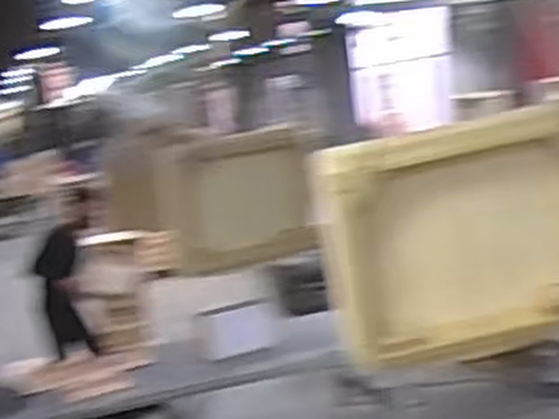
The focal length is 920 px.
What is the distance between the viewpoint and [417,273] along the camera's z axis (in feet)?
5.061

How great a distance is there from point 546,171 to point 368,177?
0.289m

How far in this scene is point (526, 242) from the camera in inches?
60.97

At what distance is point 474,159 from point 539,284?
245 mm

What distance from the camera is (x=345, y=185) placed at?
4.888 feet

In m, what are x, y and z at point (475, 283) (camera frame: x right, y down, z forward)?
(0.328, 0.123, 1.553)

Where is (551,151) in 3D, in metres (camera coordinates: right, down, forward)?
(0.434, -0.092, 1.490)

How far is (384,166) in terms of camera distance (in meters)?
1.488

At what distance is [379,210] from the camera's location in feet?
4.954

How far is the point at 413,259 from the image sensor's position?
5.058ft

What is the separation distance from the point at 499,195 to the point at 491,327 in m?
0.228

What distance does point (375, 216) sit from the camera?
1.509 meters

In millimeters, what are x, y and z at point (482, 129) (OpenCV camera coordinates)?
(322, -127, 1482)

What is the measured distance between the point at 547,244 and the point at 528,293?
88 millimetres

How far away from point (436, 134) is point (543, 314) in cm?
36.2

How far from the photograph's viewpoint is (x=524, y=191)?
1.532 metres

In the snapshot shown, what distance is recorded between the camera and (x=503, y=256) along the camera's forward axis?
155.2 cm
